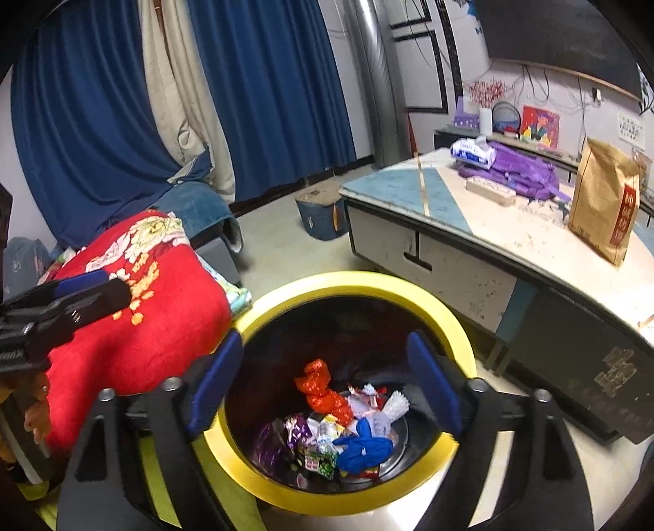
point (268,251) camera range (centimeters) = 141.5
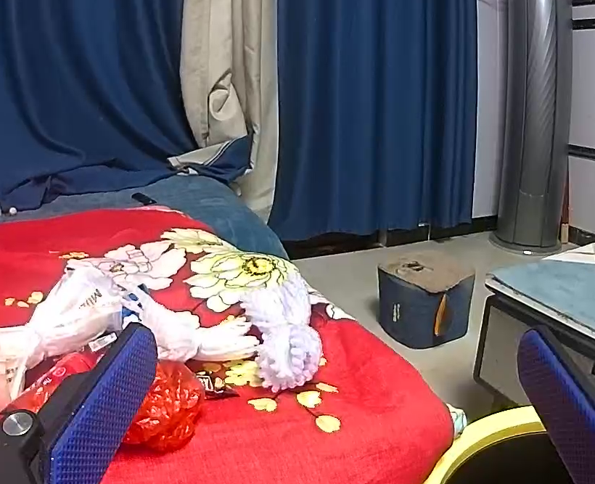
point (539,146) camera range (centimeters) = 205.7
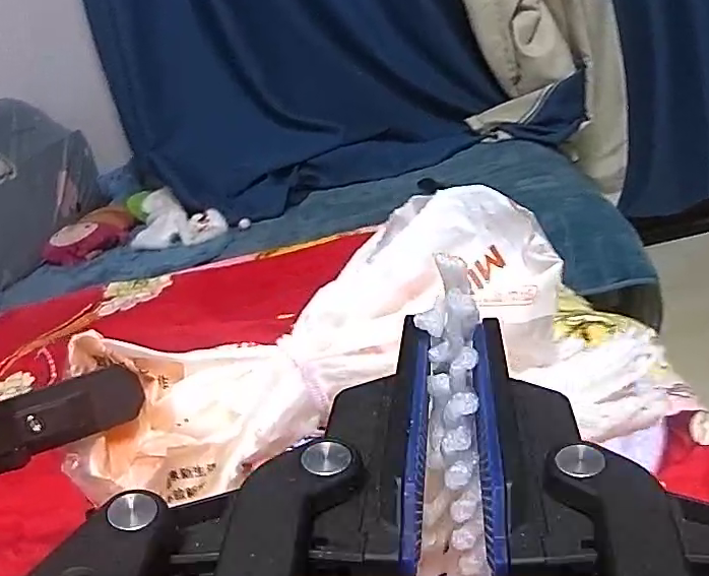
point (278,542) camera range (centimeters) = 7.0
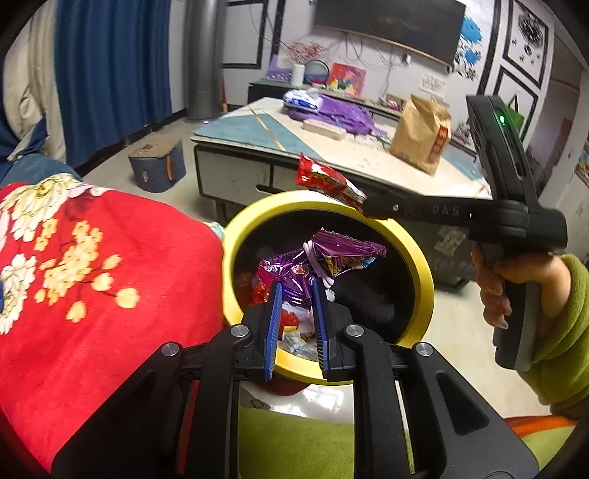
point (267,156) camera range (centimeters) = 65.5
